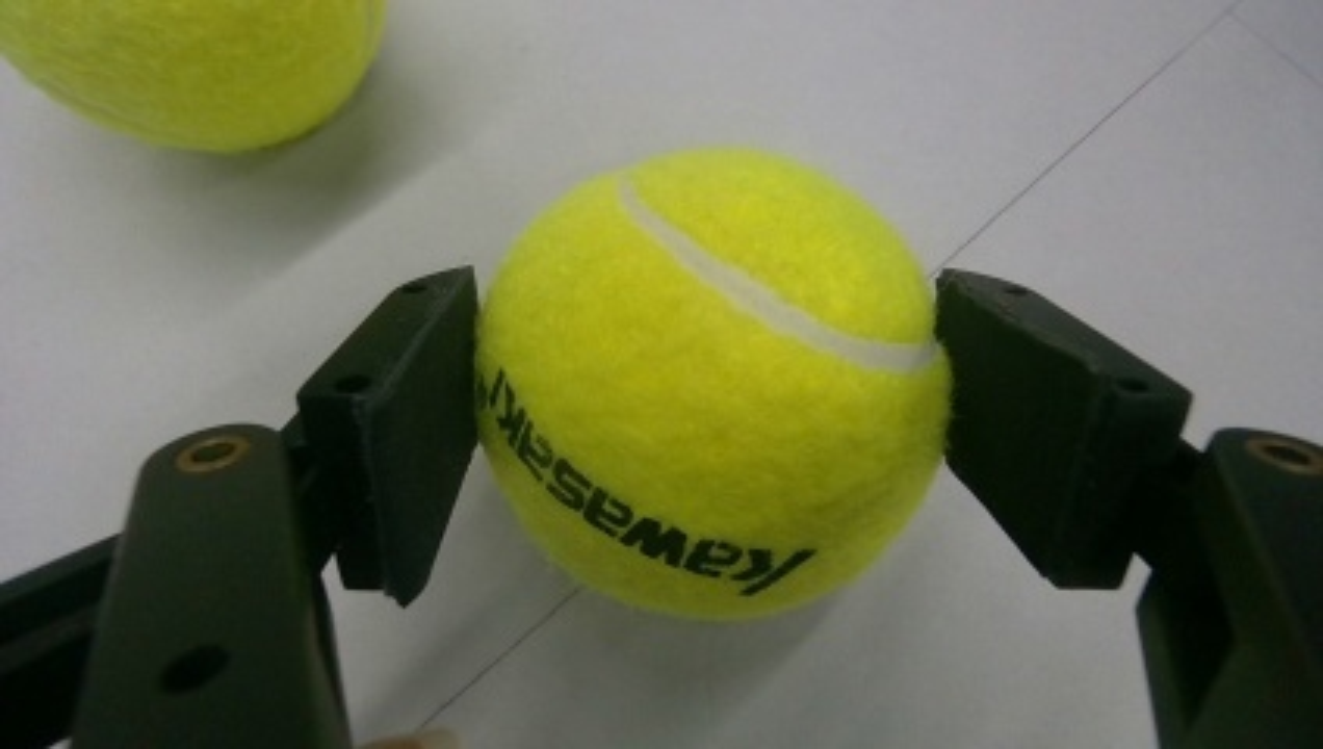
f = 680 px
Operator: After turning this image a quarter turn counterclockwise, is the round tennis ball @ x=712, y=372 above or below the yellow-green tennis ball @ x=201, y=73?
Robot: above
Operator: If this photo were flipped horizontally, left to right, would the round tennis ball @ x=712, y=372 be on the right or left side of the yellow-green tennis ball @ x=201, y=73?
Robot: left
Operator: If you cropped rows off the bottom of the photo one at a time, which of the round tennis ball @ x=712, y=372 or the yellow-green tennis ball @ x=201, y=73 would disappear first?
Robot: the round tennis ball
